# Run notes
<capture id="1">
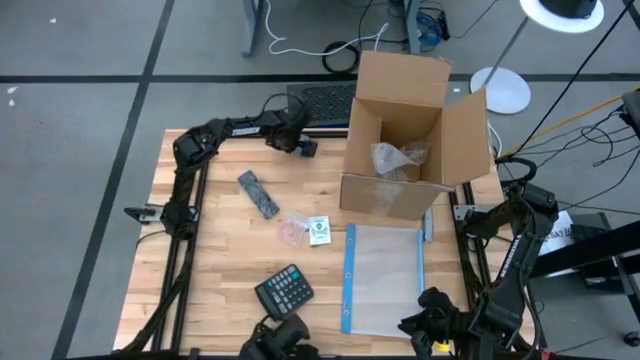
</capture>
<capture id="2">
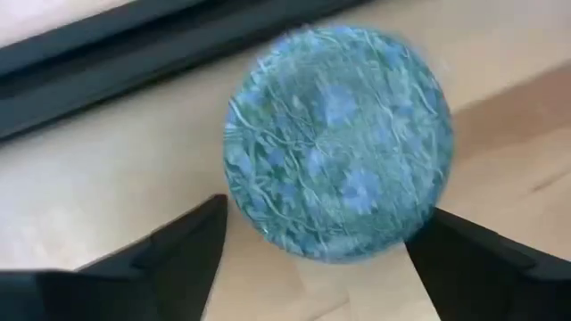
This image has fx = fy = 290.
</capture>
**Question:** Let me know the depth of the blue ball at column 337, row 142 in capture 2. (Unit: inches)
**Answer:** 2.9

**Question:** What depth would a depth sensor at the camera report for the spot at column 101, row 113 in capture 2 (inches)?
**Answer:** 3.7

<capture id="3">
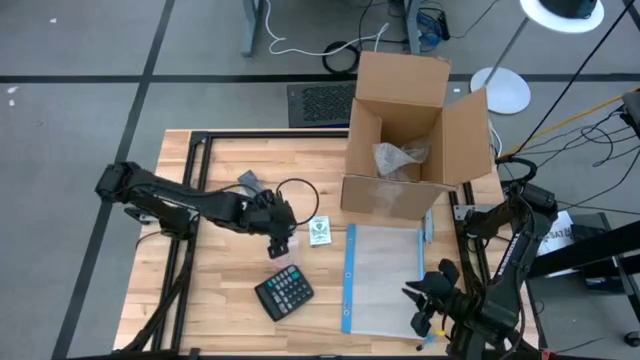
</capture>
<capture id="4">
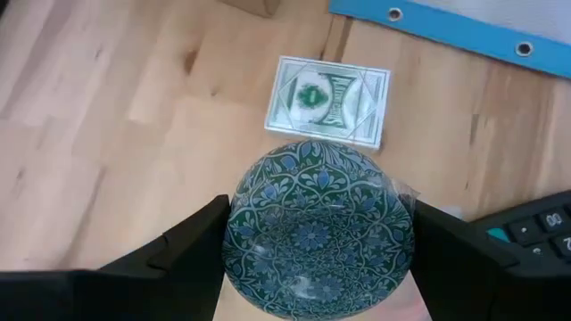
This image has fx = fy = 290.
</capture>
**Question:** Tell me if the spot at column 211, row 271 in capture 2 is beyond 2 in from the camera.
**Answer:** Yep

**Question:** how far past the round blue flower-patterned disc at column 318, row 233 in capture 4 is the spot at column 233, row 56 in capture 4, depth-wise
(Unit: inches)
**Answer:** 7.0

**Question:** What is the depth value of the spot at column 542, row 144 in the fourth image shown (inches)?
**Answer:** 8.8

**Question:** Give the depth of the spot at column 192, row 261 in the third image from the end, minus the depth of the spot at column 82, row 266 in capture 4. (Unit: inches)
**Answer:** -6.4

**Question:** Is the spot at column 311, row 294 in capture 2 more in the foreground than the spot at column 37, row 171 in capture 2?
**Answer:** Nope

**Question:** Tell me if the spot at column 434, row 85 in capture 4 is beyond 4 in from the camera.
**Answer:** Yep

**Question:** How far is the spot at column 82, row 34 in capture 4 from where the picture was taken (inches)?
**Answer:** 11.2

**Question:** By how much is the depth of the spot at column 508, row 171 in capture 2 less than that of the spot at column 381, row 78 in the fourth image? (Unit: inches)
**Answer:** 4.1

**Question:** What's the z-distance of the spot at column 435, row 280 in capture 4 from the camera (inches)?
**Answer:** 3.1

